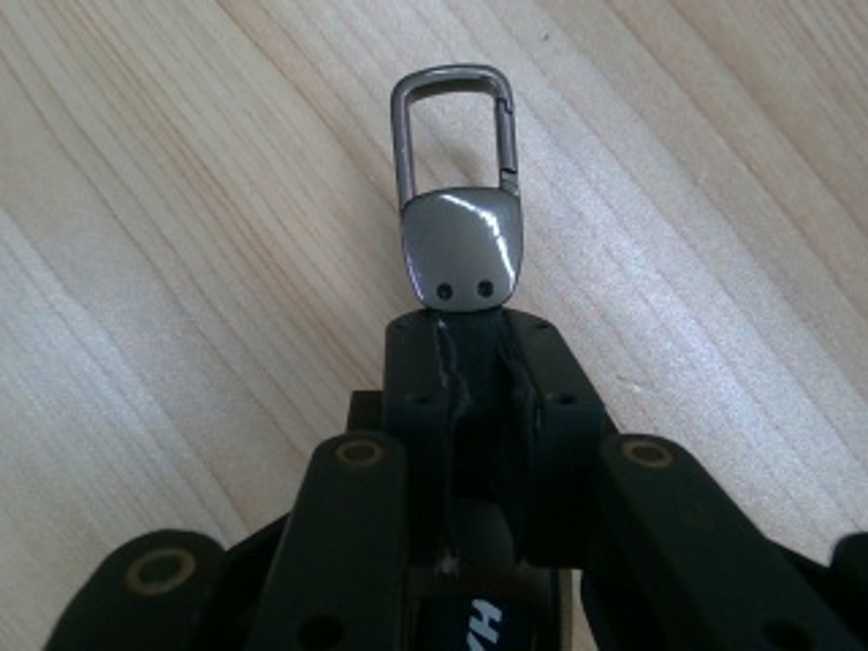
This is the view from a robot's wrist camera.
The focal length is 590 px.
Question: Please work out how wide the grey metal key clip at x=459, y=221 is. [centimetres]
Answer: My estimate is 1.7 centimetres.

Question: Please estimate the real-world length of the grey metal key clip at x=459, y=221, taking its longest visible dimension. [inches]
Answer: around 1.4 inches

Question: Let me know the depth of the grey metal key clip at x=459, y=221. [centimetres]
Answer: 8.4 centimetres.

